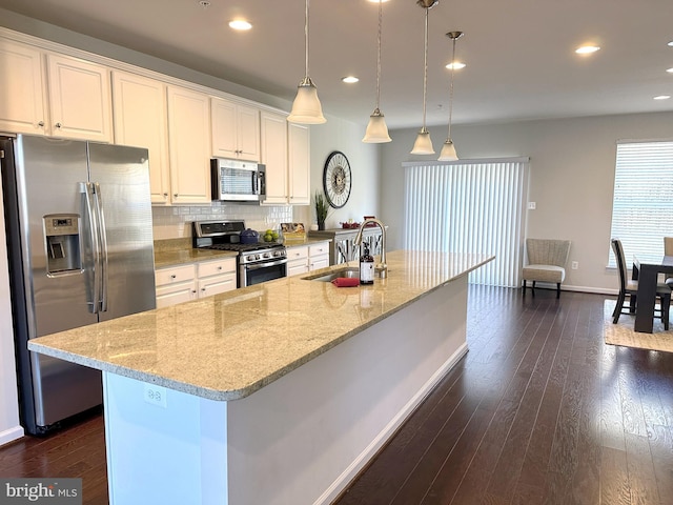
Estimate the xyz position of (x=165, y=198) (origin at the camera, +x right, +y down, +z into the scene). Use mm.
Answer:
(-1428, -453, 3648)

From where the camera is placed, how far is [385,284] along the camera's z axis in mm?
2594

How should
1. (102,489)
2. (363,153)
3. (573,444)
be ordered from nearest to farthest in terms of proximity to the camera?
(102,489), (573,444), (363,153)

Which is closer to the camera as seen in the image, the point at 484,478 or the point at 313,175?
the point at 484,478

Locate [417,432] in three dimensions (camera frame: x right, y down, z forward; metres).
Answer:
(0.50, 1.10, 2.66)

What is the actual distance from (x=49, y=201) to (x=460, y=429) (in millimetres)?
2799

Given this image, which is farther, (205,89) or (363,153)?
(363,153)

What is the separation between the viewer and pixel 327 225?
21.5 ft

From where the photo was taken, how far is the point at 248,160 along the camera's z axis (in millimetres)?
4504

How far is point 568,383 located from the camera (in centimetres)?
338

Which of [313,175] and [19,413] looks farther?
[313,175]

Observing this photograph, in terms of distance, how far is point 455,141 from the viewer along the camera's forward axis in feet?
24.2

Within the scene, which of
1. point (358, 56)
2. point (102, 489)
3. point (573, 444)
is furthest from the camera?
point (358, 56)

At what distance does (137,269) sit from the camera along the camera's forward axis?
118 inches

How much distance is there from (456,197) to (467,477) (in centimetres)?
581

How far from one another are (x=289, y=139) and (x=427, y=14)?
2.54 meters

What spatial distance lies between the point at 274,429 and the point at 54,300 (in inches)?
70.0

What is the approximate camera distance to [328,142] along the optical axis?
21.1 ft

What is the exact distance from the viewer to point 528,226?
7023 mm

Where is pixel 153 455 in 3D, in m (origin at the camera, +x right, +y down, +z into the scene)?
(-0.63, 0.69, 1.50)

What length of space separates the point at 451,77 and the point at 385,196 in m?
3.90

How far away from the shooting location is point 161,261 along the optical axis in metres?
3.43

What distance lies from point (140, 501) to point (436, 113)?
589 centimetres
